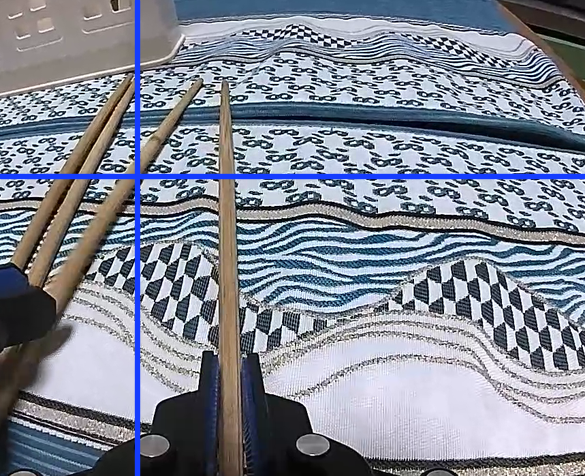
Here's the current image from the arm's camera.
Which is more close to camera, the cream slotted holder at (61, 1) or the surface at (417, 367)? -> surface at (417, 367)
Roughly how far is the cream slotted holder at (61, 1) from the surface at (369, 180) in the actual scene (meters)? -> 0.242
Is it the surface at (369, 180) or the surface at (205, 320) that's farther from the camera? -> surface at (369, 180)
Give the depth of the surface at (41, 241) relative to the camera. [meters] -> 0.169
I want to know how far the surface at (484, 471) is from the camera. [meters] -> 0.104
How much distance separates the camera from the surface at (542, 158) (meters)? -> 0.197
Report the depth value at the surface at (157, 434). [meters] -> 0.081
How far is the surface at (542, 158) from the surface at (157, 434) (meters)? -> 0.221
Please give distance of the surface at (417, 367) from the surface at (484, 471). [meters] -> 0.042
